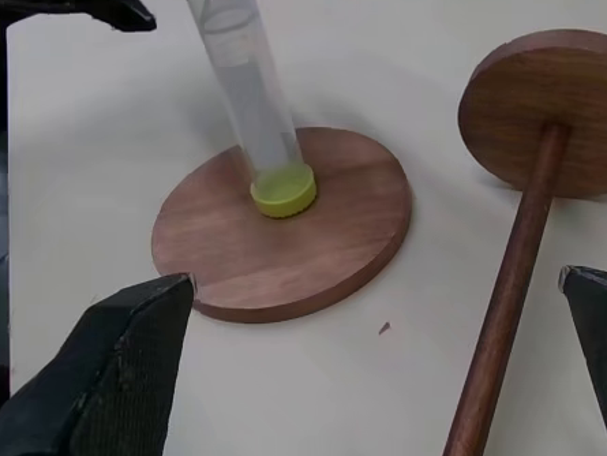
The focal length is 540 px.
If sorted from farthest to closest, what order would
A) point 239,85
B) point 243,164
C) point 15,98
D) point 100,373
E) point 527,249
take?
1. point 15,98
2. point 243,164
3. point 239,85
4. point 527,249
5. point 100,373

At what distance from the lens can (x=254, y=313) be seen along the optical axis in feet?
0.82

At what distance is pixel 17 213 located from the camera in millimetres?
369

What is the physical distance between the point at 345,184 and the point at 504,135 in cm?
8.8

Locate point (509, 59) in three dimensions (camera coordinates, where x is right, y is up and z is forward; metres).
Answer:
(0.087, 0.071, 0.222)

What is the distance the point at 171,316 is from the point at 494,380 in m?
0.12

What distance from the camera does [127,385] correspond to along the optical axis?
71mm

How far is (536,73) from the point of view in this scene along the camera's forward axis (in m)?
0.22

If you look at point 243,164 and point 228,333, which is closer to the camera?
point 228,333

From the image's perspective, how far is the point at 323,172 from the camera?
0.31 meters

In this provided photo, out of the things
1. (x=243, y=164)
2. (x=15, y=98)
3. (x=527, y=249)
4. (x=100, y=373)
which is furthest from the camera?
(x=15, y=98)

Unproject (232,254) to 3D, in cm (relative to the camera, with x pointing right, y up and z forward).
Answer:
(-3.6, -1.4, 27.8)

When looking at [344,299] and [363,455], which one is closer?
[363,455]

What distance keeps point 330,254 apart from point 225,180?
9.7cm

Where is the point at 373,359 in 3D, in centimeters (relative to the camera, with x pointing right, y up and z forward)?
(3.0, -5.7, 22.8)

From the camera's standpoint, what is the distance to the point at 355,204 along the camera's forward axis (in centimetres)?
28.5

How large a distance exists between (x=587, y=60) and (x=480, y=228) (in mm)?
93

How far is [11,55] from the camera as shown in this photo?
23.97 inches

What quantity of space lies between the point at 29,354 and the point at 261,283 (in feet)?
0.41

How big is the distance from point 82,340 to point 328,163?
0.25 metres

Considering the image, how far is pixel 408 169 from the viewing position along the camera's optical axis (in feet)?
1.03

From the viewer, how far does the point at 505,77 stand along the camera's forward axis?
229 millimetres
